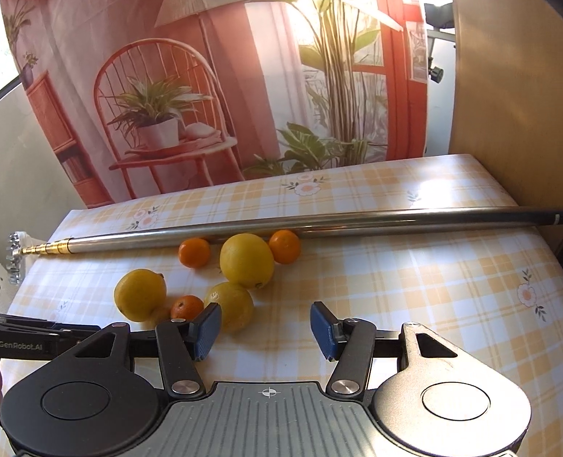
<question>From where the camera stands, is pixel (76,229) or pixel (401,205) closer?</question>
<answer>pixel (401,205)</answer>
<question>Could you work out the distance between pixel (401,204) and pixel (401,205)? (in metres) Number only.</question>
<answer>0.003</answer>
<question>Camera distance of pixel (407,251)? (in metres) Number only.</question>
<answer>0.279</answer>
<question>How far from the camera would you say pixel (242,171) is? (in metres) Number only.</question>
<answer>0.760</answer>
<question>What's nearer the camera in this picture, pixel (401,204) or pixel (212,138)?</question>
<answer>pixel (401,204)</answer>
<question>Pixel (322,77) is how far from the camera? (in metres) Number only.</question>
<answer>0.544</answer>
